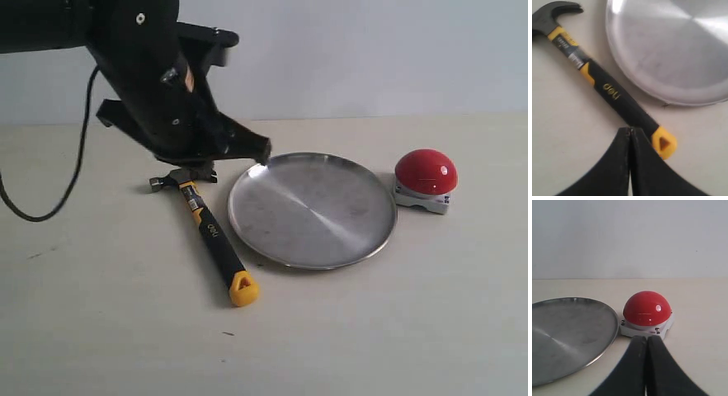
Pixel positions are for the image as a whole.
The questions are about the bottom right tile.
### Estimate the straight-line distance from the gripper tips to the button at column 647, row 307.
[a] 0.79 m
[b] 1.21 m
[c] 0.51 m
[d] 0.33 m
d

